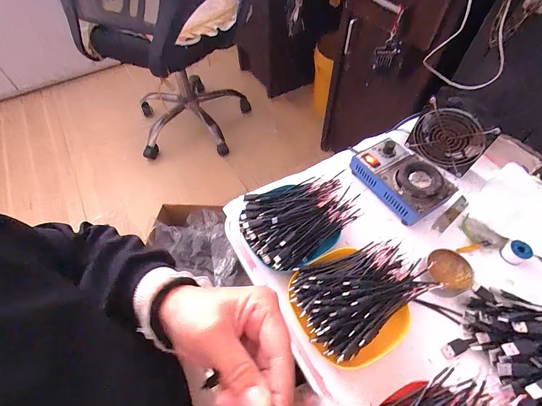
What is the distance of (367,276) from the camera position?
0.367 m

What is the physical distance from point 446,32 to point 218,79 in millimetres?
1123

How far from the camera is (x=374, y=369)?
354mm

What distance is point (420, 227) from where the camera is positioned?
462 mm

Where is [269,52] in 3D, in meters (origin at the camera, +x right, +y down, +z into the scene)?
(-0.008, -0.703, 1.320)

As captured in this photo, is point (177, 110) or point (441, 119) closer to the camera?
point (441, 119)

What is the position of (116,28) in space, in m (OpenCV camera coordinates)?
(-0.481, -0.541, 0.879)

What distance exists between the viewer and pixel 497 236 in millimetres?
450

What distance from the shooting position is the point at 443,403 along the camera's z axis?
0.303m

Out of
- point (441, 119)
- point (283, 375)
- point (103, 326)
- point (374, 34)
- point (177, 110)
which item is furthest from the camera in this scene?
point (177, 110)

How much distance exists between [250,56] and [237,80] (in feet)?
0.653

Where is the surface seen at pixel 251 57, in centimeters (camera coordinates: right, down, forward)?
(-9.0, -68.4, 132.4)

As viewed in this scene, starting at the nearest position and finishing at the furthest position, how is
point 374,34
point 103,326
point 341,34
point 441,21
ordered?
point 103,326, point 441,21, point 374,34, point 341,34

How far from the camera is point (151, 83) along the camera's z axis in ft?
4.065

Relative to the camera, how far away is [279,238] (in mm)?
394

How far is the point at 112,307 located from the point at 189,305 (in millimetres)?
85

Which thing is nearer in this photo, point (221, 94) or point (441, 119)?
point (441, 119)

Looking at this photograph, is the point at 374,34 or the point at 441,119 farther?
the point at 374,34

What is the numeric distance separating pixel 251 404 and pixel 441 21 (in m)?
0.759

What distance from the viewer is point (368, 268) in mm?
374

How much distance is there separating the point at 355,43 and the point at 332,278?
0.800 meters

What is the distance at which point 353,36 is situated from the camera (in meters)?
0.857

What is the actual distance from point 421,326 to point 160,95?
1.303 m
